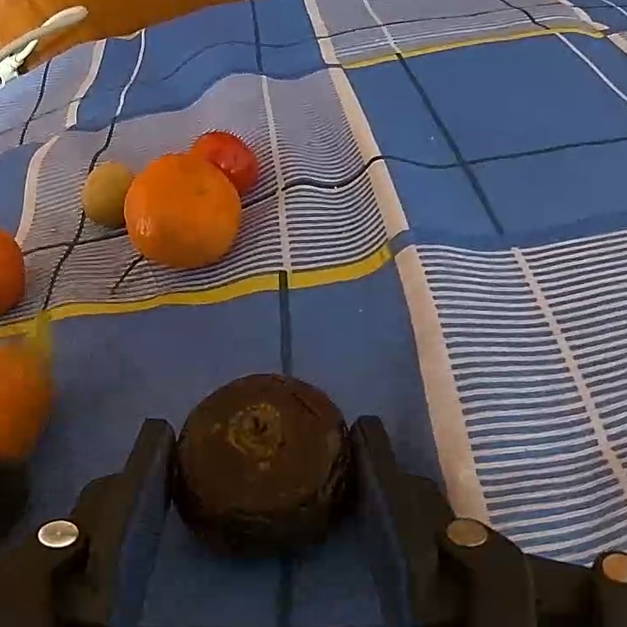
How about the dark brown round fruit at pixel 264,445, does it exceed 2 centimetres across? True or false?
True
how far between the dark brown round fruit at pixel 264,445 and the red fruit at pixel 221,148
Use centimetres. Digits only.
12.4
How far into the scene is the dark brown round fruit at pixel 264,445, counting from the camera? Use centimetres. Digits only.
10.5
